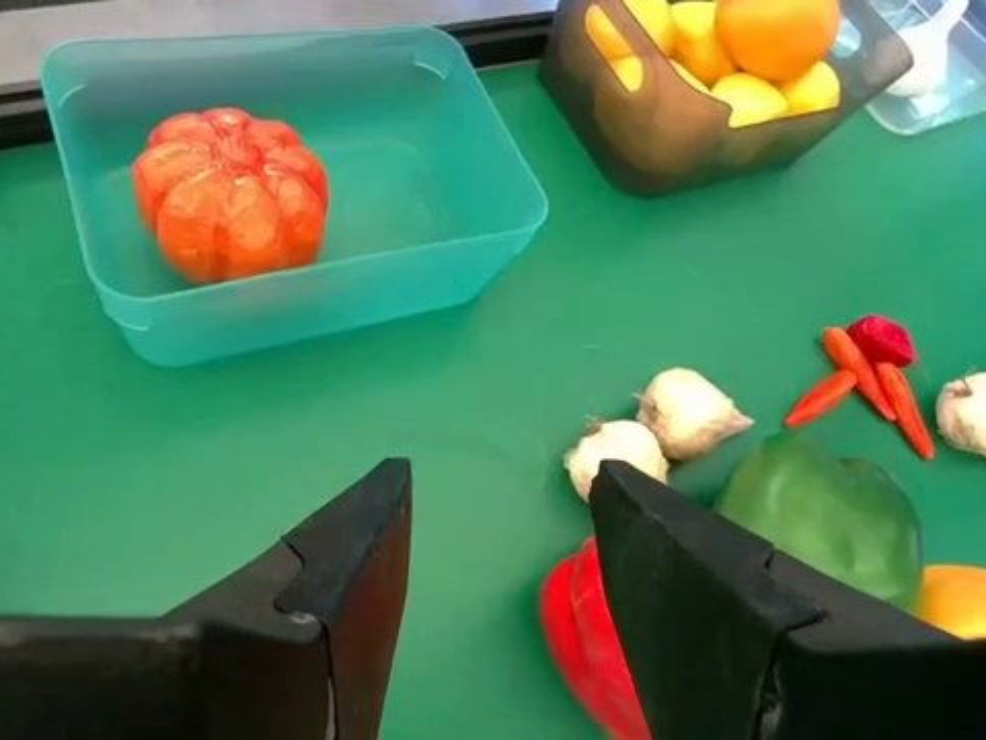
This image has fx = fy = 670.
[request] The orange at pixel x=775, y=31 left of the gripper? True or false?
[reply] false
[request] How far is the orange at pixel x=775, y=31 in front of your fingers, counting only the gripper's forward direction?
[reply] Roughly 0.334 metres.
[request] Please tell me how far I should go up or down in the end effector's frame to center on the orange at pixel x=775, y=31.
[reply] Go 0.113 metres up.
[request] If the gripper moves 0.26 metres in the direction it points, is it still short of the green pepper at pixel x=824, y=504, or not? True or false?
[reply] false
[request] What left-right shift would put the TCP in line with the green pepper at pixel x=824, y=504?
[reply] My estimate is 0.145 metres right.
